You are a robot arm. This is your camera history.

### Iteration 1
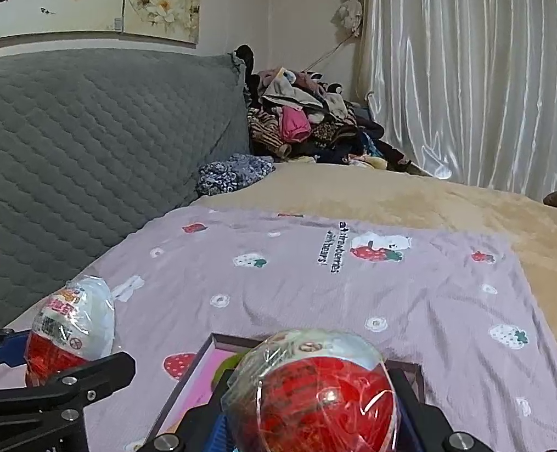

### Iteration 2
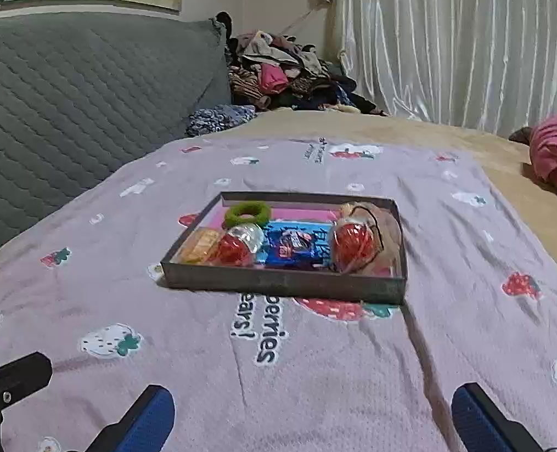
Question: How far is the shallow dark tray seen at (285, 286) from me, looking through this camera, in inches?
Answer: 15.2 inches

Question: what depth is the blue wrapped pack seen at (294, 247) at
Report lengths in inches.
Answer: 16.9 inches

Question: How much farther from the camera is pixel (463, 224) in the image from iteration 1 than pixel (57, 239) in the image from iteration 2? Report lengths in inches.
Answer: 15.9 inches

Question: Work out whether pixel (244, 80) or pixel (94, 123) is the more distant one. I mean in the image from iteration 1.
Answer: Pixel (244, 80)

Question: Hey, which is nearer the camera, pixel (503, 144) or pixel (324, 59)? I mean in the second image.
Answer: Pixel (503, 144)

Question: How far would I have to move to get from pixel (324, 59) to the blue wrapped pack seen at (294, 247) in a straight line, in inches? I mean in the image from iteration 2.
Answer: 100.5 inches

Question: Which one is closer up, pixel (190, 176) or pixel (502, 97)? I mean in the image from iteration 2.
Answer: Pixel (190, 176)

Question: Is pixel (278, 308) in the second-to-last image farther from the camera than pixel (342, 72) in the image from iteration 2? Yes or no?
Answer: No

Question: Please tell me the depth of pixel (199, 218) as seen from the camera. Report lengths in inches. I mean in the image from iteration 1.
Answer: 37.2 inches

